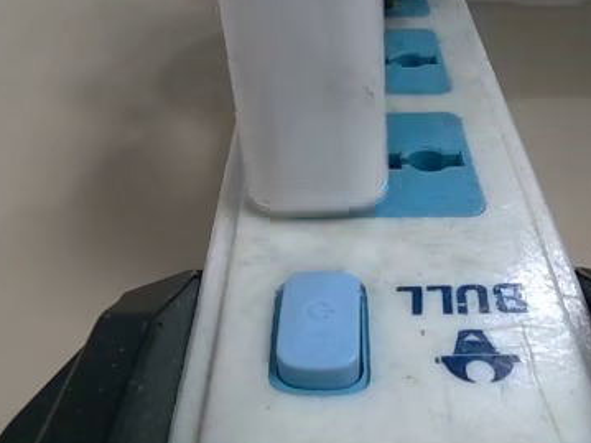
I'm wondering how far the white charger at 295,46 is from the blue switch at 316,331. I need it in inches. 1.5 inches
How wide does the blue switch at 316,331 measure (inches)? 0.5 inches
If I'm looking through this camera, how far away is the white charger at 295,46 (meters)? 0.084 meters
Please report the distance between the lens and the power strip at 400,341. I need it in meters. 0.087 meters
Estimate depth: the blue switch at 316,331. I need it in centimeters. 8.5 centimeters
